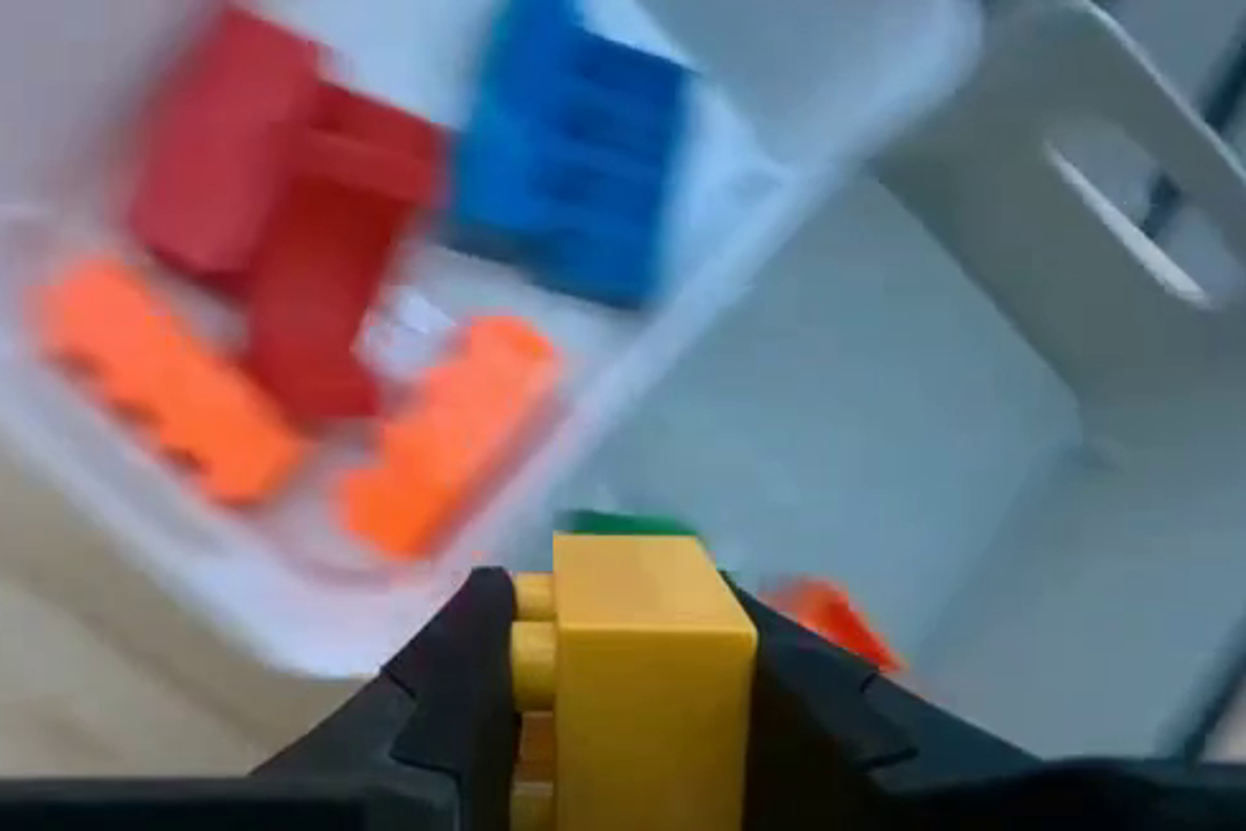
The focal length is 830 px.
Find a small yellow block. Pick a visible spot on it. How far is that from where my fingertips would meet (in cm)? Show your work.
Where the fingertips would meet: pixel (603, 604), depth ≈ 10.9 cm
Small yellow block: pixel (656, 633), depth ≈ 8.0 cm
Ahead = object depth − fingertip depth = 8.0 − 10.9 = -2.9 cm
Right of the fingertips ≈ 0.2 cm
Down from the fingertips ≈ -0.2 cm
Total distance = √(ahead² + right² + down²) = √((-2.9)² + 0.2² + (-0.2)²) = 2.9 cm
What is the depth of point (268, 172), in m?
0.189
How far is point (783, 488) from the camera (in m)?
0.246
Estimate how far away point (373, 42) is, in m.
0.223
